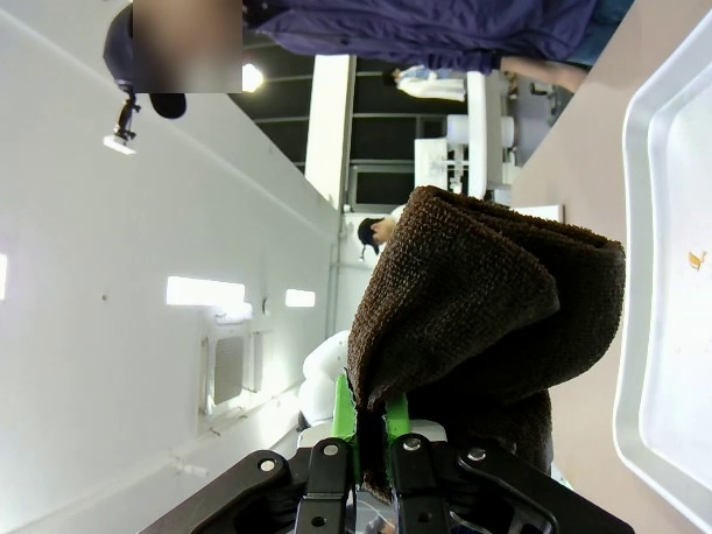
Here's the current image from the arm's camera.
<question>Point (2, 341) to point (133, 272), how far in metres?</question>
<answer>0.91</answer>
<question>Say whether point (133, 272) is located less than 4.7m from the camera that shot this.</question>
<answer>yes</answer>
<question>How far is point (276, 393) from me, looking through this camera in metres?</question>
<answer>4.13</answer>
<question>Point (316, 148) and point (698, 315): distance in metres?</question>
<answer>6.38</answer>
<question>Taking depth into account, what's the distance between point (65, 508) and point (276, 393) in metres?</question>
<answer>2.78</answer>
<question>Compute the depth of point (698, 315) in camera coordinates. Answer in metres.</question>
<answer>0.27</answer>
